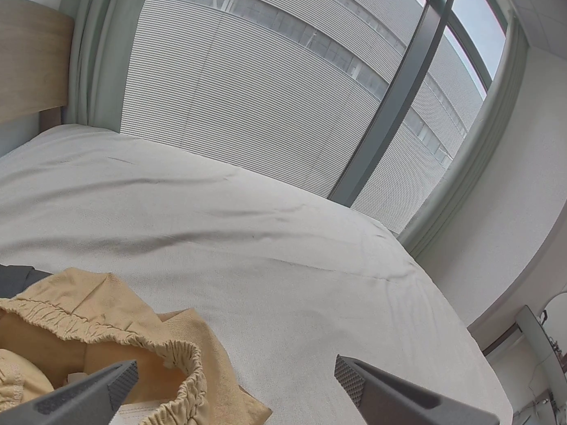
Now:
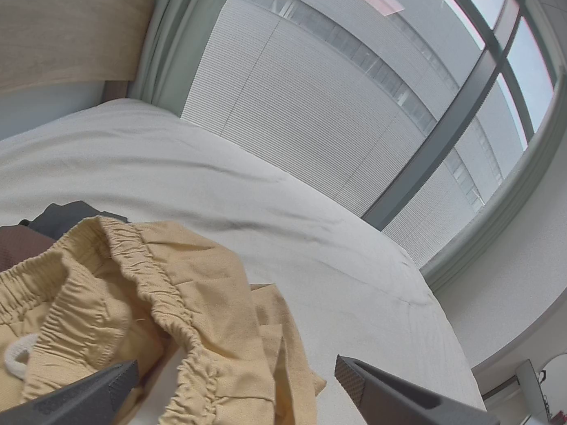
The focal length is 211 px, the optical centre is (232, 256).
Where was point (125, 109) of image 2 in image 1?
[57, 138]
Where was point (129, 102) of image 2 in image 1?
[62, 128]
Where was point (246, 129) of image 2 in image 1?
[190, 130]
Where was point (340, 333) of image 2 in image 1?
[298, 337]
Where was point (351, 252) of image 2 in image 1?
[314, 238]
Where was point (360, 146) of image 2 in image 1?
[312, 125]
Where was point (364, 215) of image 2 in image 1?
[330, 194]
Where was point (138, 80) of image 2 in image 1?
[71, 103]
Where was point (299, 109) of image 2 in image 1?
[241, 99]
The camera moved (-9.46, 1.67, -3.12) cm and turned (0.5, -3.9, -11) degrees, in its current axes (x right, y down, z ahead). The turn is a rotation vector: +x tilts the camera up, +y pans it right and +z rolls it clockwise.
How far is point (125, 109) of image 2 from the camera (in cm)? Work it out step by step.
In image 1: (57, 138)
Lens distortion: too large to triangulate
Depth by eye ≈ 61.9 cm
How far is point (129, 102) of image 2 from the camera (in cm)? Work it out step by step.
In image 1: (62, 128)
Lens distortion: too large to triangulate
Depth by eye ≈ 69.6 cm
